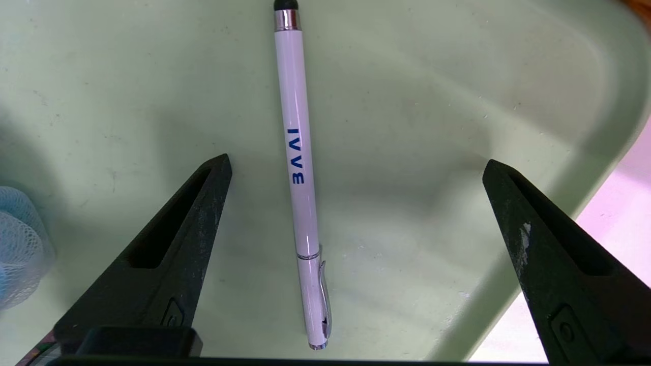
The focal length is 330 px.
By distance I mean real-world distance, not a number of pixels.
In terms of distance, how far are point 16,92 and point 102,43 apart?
0.037m

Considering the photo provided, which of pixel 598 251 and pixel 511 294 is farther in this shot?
pixel 511 294

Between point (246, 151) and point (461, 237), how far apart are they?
96mm

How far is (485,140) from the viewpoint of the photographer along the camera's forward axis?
128 mm

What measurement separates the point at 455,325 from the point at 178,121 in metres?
0.149

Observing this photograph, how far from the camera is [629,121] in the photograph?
0.121 m

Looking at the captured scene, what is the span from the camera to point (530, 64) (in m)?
0.119

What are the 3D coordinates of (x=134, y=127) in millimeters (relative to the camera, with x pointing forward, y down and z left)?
(121, -21, 71)

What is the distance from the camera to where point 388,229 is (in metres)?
0.138

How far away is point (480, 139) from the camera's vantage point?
12.7cm

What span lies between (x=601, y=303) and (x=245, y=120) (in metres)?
0.112

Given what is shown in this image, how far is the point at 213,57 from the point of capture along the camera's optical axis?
11.4cm

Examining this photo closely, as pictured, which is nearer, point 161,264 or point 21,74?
point 161,264

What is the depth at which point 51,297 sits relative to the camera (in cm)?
14.2

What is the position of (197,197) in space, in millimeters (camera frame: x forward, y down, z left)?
(93, 4, 37)

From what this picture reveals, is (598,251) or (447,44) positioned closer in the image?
(598,251)

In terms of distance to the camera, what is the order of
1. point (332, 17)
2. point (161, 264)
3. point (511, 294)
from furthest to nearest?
1. point (511, 294)
2. point (332, 17)
3. point (161, 264)

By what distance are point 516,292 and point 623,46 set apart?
10.1 cm

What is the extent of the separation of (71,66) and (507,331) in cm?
21.6

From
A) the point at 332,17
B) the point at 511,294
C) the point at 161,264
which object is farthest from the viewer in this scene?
the point at 511,294

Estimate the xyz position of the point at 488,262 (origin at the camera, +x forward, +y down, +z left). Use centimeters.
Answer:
(14.5, 3.4, -7.1)

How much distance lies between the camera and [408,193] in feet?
0.438

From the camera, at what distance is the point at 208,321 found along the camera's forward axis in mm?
149
